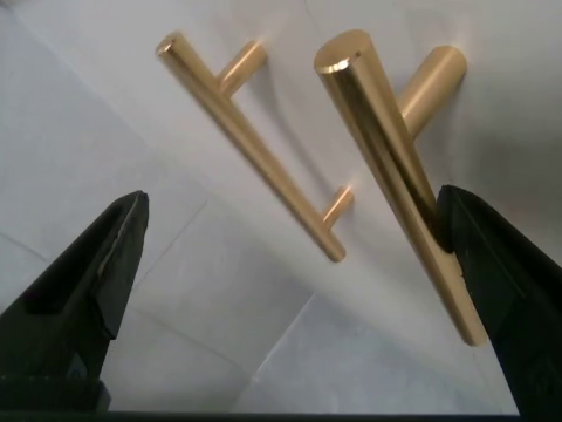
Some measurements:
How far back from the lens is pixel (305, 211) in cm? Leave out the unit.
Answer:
19.1
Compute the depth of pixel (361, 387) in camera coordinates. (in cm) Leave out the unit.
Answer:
71.3
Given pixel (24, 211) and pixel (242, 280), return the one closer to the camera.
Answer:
pixel (24, 211)
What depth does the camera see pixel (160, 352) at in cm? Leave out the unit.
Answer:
66.5
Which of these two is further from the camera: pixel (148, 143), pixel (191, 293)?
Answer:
pixel (191, 293)
